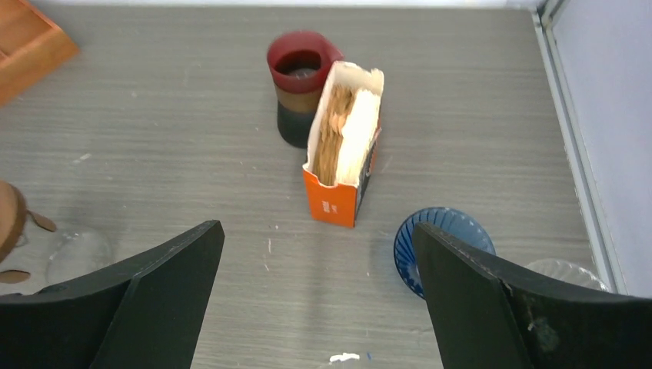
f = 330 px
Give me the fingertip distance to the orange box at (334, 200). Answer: Looks like 17.9cm.
